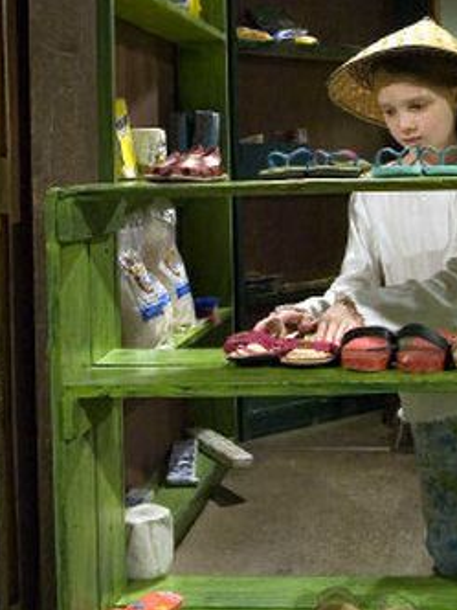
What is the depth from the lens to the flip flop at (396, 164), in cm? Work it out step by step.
Edges: (373, 164), (422, 164)
Actual size parallel to the image plane: about 9.8 cm
Apparent size = 422 - 373 = 49 px
Focal length: about 930 px
Depth = focal length * actual size / apparent size = 930 * 9.8 / 49 = 186.0 cm
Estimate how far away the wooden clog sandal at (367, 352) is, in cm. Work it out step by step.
Edges: (339, 350), (394, 350)
Actual size parallel to the image plane: about 10.3 cm
Apparent size = 394 - 339 = 55 px
Depth = focal length * actual size / apparent size = 930 * 10.3 / 55 = 174.2 cm
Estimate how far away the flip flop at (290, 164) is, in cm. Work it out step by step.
Edges: (262, 169), (312, 166)
Actual size parallel to the image plane: about 9.6 cm
Apparent size = sqrt((312 - 262)^2 + (169 - 166)^2) = 50 px
Depth = focal length * actual size / apparent size = 930 * 9.6 / 50 = 178.6 cm
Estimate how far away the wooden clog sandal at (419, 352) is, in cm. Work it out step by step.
Edges: (394, 350), (451, 350)
Actual size parallel to the image plane: about 10.7 cm
Apparent size = 451 - 394 = 57 px
Depth = focal length * actual size / apparent size = 930 * 10.7 / 57 = 174.6 cm
